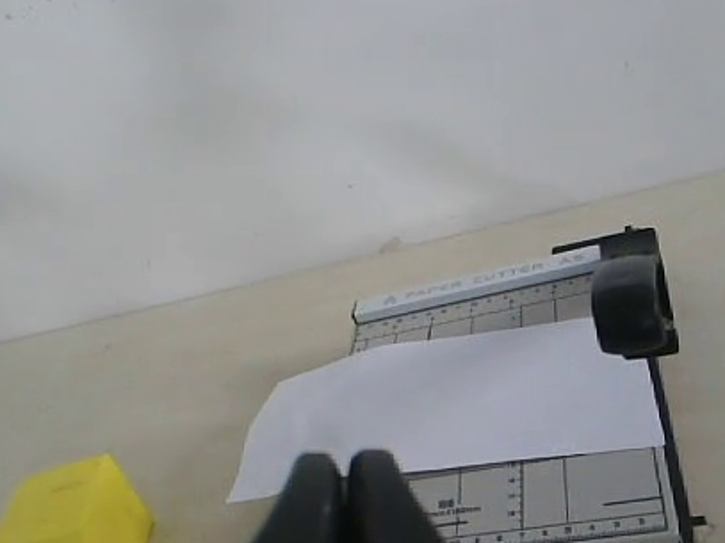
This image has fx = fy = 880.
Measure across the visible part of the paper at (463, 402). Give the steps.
Physical size ≈ 23.2 cm
Edge pixels: (250, 431), (649, 378)
Size in the image = √((649 − 250)² + (431 − 378)²) = 403 px
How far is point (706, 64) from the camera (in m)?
0.604
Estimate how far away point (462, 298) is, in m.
0.557
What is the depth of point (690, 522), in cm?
35.8
